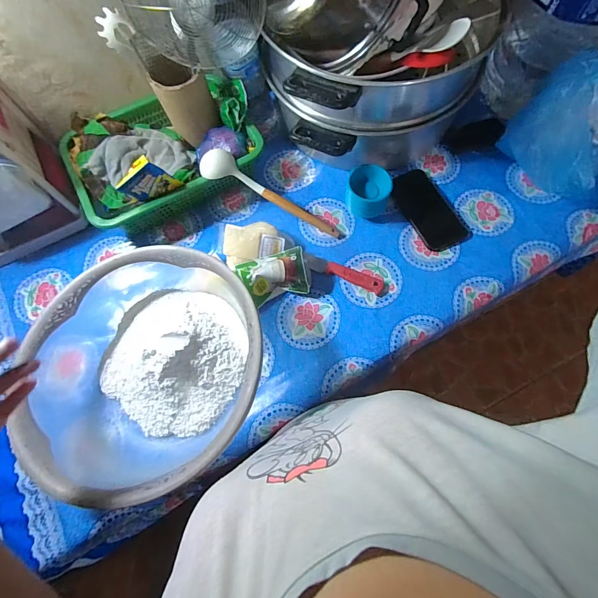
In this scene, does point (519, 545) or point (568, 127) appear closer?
point (519, 545)

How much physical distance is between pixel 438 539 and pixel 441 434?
0.245 feet

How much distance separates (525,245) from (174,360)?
0.573 m

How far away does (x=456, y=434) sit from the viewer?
0.878ft

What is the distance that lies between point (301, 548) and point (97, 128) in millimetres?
645

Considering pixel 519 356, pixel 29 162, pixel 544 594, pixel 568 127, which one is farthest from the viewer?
pixel 519 356

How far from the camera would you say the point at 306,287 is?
1.815 feet

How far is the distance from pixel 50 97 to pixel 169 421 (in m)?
0.546

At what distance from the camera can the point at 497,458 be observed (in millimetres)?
242

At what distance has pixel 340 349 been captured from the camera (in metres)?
0.536

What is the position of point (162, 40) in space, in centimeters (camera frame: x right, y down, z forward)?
(-20.0, -37.9, 48.7)

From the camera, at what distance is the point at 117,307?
586 mm

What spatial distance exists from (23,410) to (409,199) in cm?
63.2

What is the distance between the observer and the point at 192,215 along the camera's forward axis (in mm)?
640

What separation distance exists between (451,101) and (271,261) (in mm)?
406

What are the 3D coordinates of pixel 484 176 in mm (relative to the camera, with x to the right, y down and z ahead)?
(346, -230, 622)

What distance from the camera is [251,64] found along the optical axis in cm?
56.1

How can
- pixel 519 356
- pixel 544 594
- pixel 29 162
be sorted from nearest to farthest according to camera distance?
pixel 544 594 → pixel 29 162 → pixel 519 356

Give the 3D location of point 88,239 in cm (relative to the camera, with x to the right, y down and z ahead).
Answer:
(-37.7, -11.2, 63.8)

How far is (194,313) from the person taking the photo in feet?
1.766

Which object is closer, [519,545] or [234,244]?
[519,545]

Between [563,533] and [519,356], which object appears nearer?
[563,533]

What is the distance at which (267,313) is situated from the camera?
0.574 meters
